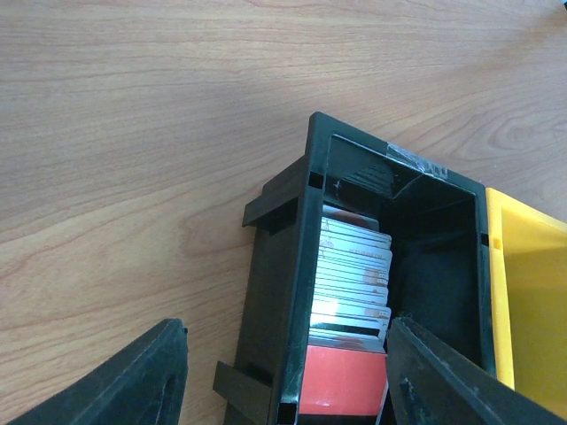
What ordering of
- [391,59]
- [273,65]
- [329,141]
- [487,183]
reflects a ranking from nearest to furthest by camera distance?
1. [329,141]
2. [273,65]
3. [391,59]
4. [487,183]

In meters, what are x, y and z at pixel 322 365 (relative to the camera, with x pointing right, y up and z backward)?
(0.022, -0.081, -0.184)

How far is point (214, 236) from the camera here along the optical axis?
0.204 m

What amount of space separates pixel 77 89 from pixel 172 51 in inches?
2.49

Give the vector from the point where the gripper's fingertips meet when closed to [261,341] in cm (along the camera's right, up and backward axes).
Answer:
(-1.0, -2.6, -6.9)

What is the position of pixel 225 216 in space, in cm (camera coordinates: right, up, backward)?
(-3.3, -0.2, -21.0)

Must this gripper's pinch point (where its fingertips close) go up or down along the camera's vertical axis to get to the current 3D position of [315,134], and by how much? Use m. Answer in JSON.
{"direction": "up", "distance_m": 0.069}

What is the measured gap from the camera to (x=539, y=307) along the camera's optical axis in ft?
0.850

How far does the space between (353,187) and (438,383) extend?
137 millimetres

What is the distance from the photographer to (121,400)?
64 millimetres

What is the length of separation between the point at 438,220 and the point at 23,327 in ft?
0.739

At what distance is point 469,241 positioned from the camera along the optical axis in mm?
193

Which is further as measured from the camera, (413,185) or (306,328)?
(413,185)

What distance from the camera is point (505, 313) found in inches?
7.12

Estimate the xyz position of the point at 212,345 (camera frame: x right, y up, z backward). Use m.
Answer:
(-0.037, -0.072, -0.189)

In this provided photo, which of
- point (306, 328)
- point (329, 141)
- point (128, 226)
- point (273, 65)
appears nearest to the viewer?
point (306, 328)

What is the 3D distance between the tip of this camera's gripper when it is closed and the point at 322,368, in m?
0.103

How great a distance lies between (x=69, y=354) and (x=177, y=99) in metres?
0.150

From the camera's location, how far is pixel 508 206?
205 millimetres

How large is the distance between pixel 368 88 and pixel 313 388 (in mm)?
236

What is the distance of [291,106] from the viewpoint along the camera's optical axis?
0.252 metres

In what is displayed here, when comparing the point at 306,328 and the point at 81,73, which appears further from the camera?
the point at 81,73

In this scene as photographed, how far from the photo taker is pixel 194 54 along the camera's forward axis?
22.6 cm

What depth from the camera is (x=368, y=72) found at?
299 millimetres

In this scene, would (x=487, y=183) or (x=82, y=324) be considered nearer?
(x=82, y=324)

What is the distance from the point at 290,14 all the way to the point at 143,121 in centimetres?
15.5

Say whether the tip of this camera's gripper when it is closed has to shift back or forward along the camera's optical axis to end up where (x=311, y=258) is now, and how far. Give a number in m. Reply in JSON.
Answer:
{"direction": "forward", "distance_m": 0.041}
